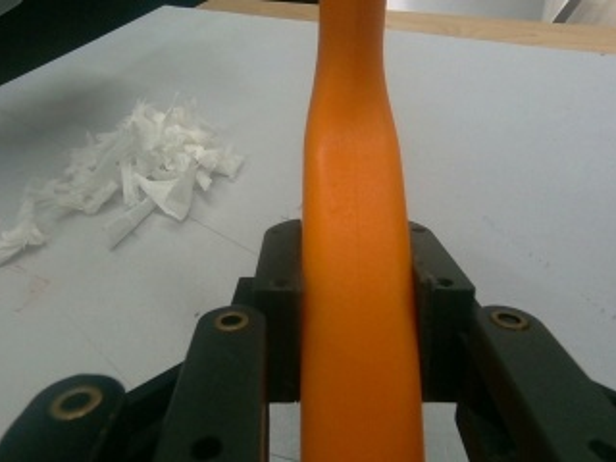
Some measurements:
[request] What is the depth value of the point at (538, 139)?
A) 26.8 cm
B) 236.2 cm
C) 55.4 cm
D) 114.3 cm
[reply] A
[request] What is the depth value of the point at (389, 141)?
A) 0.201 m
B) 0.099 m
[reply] B
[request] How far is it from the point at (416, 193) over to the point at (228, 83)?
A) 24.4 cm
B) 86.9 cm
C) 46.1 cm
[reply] A
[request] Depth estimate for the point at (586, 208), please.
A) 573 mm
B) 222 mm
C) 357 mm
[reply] B
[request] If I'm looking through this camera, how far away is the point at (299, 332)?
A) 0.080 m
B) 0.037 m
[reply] A
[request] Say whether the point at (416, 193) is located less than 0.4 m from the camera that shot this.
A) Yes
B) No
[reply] A
